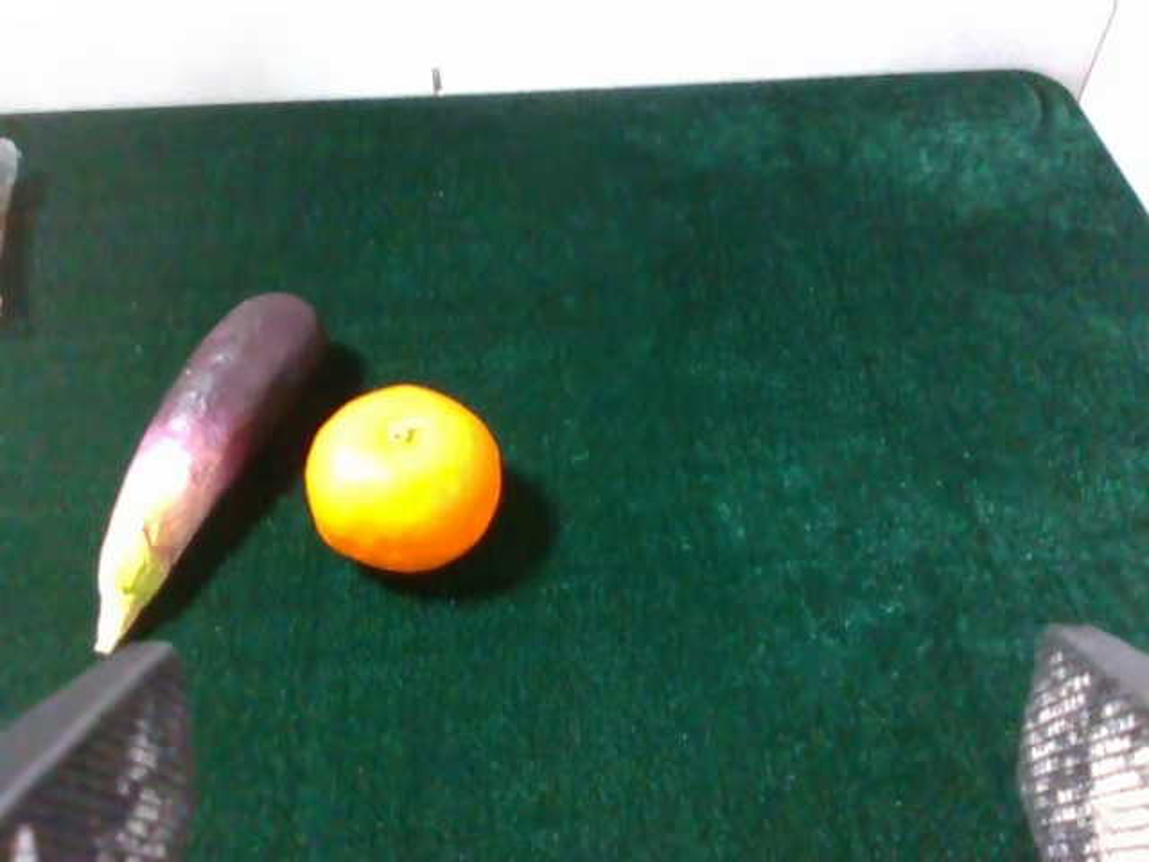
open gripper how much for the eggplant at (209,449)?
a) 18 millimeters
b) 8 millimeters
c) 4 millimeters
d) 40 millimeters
d) 40 millimeters
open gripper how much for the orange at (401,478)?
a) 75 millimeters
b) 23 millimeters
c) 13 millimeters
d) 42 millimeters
a) 75 millimeters
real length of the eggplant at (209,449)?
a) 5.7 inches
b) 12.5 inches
a) 5.7 inches
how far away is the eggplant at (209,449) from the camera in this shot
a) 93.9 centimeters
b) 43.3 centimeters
b) 43.3 centimeters
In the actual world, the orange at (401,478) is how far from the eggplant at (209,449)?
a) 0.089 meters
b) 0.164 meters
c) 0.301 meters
a) 0.089 meters
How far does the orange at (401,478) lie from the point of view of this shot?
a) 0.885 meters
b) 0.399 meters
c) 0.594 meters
b) 0.399 meters
